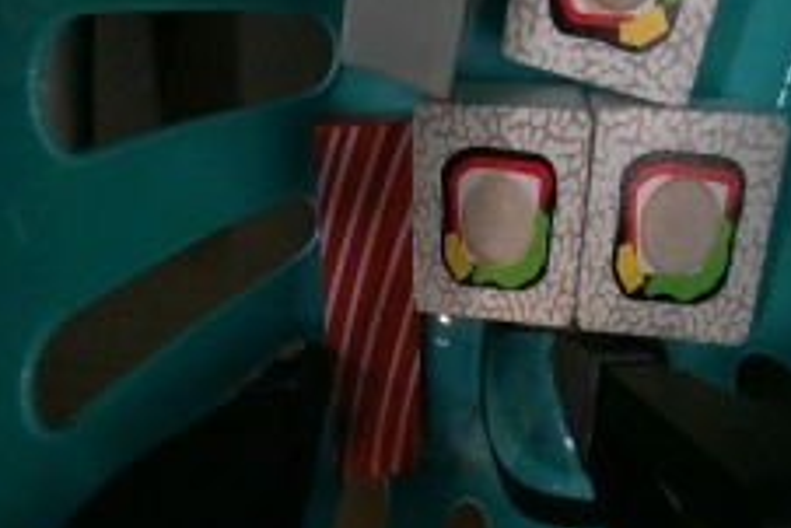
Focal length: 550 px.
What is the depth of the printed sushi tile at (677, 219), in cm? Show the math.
Physical size: about 3.8 cm
Edges: (588, 213), (769, 226)
Size in pixels = sqrt((769 - 588)^2 + (226 - 213)^2) = 181 px
Depth = focal length * physical size / size in pixels = 550 * 3.8 / 181 = 11.5 cm
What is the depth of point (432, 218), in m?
0.13
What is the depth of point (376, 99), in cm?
13.7
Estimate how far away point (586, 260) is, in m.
0.12
